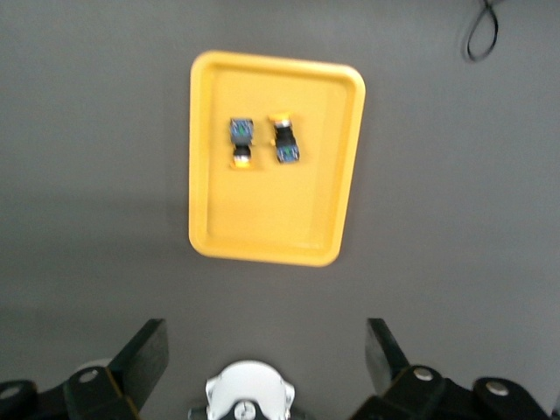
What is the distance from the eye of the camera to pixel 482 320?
2.218 ft

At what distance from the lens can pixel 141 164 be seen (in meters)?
0.58

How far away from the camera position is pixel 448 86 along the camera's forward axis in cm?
53.7

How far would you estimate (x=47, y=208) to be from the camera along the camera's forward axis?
0.61 meters

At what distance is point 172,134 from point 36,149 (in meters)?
0.24

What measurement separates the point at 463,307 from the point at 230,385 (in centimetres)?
48.7

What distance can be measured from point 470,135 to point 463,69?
105mm

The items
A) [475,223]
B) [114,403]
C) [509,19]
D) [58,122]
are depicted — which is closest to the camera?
[114,403]

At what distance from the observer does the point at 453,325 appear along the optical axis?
68.0 centimetres

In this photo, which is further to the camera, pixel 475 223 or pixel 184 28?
pixel 475 223

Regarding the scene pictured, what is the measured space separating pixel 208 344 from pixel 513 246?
62.4 centimetres

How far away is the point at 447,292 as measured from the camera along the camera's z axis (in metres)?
0.66

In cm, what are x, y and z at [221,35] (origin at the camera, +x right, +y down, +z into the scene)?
(-9.3, -27.0, 51.7)

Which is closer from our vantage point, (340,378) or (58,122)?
(58,122)

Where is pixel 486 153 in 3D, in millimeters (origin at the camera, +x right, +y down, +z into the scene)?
(346, -98, 570)

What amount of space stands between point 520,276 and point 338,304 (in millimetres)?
352

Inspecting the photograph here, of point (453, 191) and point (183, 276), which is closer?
point (453, 191)

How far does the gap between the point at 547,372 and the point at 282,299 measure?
591mm

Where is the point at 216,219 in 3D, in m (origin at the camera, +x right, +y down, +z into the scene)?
(-0.118, 0.014, 0.609)

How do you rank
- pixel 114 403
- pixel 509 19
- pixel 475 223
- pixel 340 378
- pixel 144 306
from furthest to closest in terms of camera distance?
pixel 340 378
pixel 144 306
pixel 475 223
pixel 509 19
pixel 114 403

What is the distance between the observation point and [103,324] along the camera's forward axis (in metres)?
0.69

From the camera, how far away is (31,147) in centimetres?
57.3

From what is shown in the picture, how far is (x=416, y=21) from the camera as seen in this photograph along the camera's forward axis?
1.668 feet
